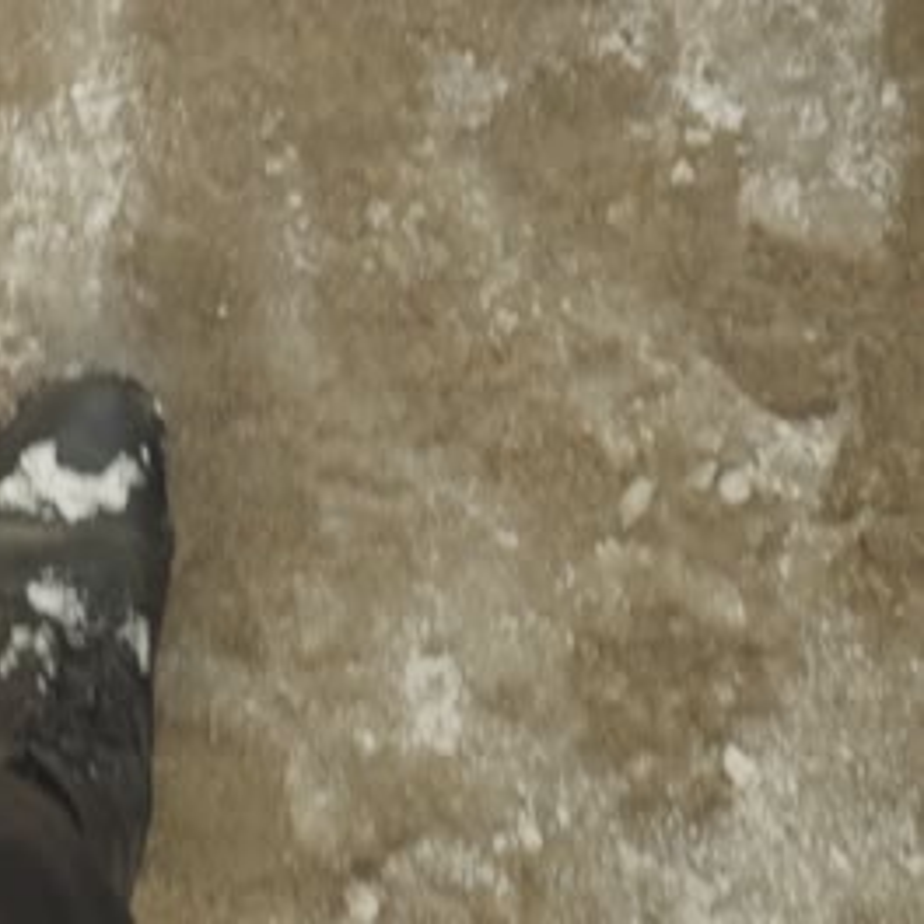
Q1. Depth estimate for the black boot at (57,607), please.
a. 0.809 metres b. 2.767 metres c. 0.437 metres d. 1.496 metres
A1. d. 1.496 metres

